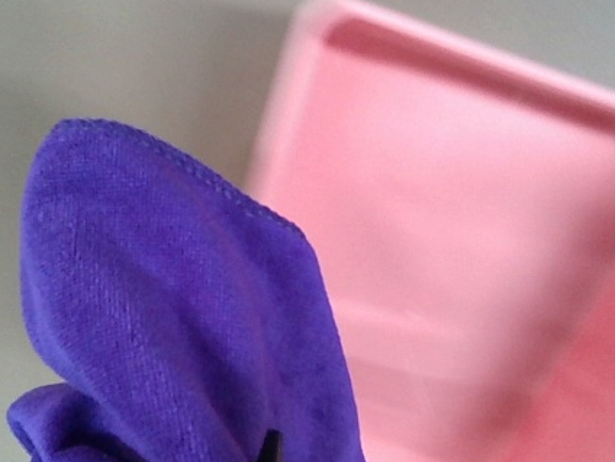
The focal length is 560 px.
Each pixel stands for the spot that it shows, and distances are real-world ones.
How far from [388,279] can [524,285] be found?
8.6cm

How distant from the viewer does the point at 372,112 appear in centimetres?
31.4

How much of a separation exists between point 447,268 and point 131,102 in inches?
8.33

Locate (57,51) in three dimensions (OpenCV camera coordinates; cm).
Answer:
(-13.6, -9.7, 30.3)

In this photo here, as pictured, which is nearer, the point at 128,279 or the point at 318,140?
the point at 128,279

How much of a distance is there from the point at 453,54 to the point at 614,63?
0.09 meters

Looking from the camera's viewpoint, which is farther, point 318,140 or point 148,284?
point 318,140

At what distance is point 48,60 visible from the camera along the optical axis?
1.000ft

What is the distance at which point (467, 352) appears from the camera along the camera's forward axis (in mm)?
375

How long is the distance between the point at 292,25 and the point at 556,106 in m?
0.15

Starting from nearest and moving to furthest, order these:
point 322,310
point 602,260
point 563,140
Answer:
point 322,310 → point 563,140 → point 602,260

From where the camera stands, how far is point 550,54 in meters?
0.30

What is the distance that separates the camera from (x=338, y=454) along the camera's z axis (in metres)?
0.19

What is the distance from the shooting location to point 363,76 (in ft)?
1.00

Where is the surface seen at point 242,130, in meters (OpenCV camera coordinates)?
(-0.037, -0.057, 0.321)

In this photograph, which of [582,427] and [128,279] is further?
[582,427]

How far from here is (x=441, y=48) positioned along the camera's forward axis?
28.3cm

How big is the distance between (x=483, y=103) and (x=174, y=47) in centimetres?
17.0

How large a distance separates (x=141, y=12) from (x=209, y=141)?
7.6 centimetres

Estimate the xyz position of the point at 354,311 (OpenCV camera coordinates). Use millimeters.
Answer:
(30, 52, 362)

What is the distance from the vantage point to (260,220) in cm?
17.8

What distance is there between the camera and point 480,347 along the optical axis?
14.69 inches

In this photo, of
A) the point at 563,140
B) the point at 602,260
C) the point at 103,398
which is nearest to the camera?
the point at 103,398
